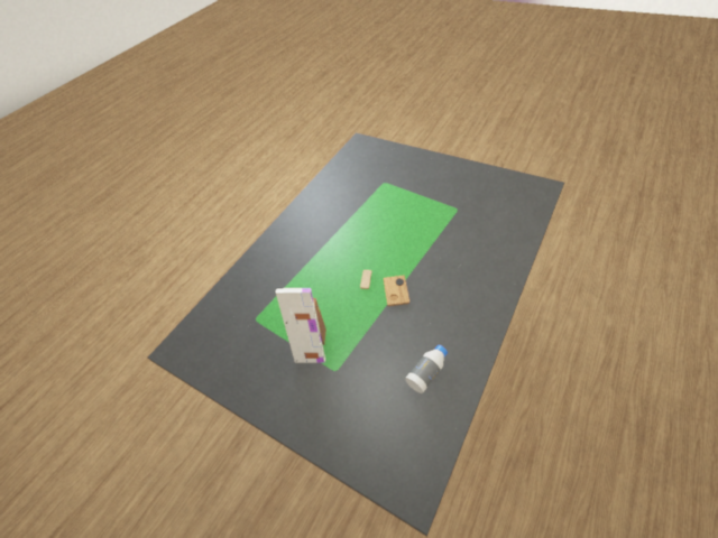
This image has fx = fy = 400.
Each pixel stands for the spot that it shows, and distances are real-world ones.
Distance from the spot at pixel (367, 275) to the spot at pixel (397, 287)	10.2 cm
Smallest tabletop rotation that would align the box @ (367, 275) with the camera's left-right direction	81 deg
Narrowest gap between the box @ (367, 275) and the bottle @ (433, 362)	26.8 cm
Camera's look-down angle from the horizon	51 deg
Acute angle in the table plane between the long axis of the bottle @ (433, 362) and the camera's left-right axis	49 deg
